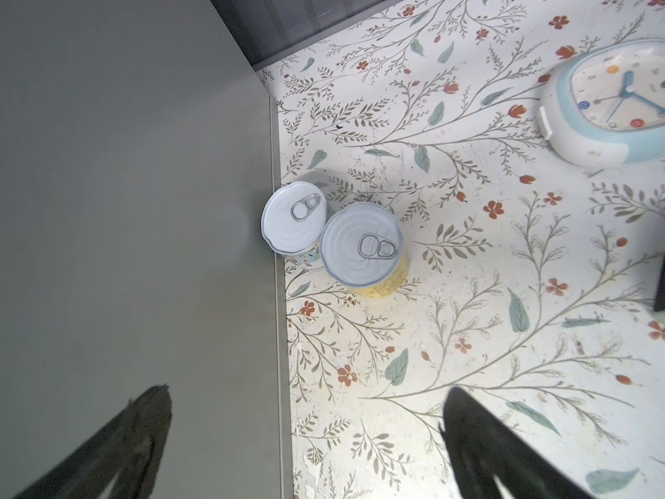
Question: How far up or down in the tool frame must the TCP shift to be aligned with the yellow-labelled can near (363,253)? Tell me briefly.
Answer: It's 3.0cm down in the gripper's frame.

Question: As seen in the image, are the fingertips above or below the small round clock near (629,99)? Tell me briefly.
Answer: The fingertips appear below the small round clock near (629,99) in the image.

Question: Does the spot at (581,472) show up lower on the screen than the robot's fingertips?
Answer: Yes.

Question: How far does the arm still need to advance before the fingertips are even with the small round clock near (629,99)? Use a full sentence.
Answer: Projected onto the approach axis, the distance from the fingertips to the small round clock near (629,99) comes to 18.9cm.

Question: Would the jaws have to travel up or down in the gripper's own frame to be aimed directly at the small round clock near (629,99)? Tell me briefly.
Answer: Move the gripper up.

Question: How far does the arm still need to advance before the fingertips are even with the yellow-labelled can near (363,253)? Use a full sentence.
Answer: Projected onto the approach axis, the distance from the fingertips to the yellow-labelled can near (363,253) comes to 15.3cm.

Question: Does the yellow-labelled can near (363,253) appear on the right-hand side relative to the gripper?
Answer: yes

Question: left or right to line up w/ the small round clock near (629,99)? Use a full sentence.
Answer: Measured against the claw, the small round clock near (629,99) lies right.

